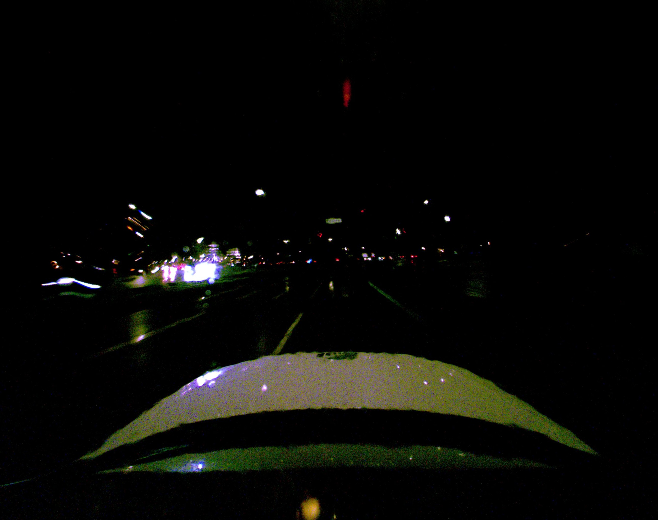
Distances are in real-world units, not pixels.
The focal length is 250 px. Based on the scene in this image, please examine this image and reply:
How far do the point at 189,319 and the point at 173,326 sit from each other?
718mm

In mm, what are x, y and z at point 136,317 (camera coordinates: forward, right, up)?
(7047, -5626, -1661)

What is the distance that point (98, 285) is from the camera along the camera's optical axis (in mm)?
20005

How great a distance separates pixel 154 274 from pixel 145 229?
16.9 m

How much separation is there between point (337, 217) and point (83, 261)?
5806 cm

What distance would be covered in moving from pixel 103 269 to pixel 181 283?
16.1 metres

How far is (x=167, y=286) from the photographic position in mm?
15286

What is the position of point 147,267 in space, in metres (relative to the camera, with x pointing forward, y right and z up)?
(39.00, -29.43, -1.37)

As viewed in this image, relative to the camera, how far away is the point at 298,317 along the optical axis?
6.75 m

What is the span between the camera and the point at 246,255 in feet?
76.5

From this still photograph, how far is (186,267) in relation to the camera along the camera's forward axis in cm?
4430

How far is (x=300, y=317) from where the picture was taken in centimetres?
671

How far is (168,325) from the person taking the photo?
6.03 meters

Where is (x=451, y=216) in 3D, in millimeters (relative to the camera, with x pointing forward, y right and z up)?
(33852, 16160, 5703)

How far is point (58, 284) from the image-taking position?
18.1 metres

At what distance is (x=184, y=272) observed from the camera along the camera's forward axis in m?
43.9
